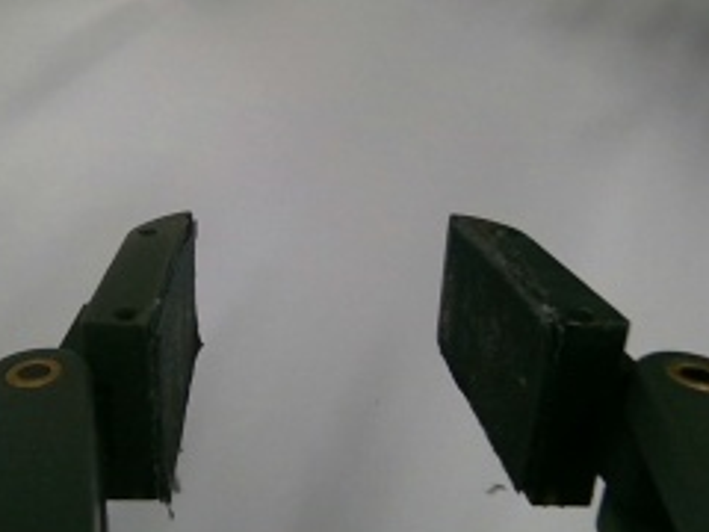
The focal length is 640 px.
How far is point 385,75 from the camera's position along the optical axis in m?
0.238

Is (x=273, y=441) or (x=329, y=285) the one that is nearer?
(x=273, y=441)

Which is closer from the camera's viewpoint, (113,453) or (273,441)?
(113,453)

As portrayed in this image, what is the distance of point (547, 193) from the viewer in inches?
10.01

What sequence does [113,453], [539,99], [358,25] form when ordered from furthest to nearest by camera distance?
[539,99] → [358,25] → [113,453]

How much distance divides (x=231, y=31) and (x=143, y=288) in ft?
0.508

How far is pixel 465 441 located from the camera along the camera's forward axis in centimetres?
18.9

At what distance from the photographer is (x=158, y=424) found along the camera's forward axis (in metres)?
0.075

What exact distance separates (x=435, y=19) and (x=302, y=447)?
185 millimetres

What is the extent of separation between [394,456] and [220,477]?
0.049 meters

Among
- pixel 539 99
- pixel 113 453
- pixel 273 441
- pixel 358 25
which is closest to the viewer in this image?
pixel 113 453

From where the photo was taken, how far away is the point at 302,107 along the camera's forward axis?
21.2 cm

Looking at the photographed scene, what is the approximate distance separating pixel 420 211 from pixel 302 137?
0.046 metres

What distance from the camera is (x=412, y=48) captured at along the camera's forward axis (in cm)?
25.1

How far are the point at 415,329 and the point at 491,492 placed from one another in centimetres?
4.9

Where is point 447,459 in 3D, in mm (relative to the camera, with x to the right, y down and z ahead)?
(25, 54, 184)

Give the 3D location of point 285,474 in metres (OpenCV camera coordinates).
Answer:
(-0.017, 0.052, 0.158)

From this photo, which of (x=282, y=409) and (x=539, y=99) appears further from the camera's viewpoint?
(x=539, y=99)

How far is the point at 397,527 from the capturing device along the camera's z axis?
0.168 m

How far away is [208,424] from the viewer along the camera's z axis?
0.505 ft

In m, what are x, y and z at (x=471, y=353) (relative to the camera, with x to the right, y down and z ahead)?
(0.017, 0.013, 0.100)

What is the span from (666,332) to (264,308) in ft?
0.521

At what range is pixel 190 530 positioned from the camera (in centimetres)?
14.1
